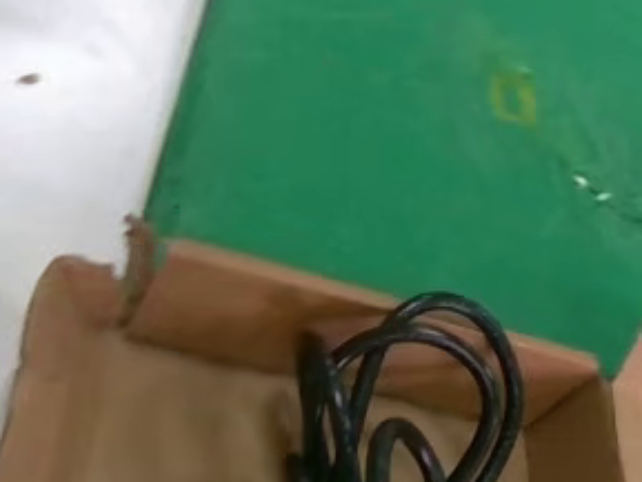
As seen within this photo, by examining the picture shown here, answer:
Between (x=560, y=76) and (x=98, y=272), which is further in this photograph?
(x=560, y=76)

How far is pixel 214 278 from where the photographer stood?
11.39 inches

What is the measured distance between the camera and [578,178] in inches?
19.03

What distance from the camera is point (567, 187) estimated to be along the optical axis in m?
0.474

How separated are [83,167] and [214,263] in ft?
0.339

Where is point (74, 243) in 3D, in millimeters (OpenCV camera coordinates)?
(-89, 1, 341)

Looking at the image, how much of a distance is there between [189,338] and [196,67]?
0.146 m

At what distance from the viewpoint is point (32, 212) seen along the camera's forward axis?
0.341 meters

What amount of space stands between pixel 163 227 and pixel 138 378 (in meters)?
0.066

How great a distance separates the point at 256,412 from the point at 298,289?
5.5 cm

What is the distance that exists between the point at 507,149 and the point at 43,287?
276 mm

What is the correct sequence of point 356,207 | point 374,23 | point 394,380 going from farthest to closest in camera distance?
point 374,23 → point 356,207 → point 394,380

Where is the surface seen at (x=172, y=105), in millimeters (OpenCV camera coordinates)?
(-63, -59, 397)

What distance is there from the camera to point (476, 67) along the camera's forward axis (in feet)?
1.636

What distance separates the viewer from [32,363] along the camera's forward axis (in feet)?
0.849

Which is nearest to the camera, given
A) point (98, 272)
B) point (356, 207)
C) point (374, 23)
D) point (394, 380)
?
point (98, 272)

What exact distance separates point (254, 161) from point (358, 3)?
145 mm

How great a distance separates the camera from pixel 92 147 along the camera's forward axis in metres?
0.368

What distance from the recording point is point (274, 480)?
310mm

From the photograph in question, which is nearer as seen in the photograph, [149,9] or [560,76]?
[149,9]

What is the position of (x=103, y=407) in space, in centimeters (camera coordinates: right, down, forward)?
(-7.0, 5.5, 30.0)

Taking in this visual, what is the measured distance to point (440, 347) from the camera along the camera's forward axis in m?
0.292
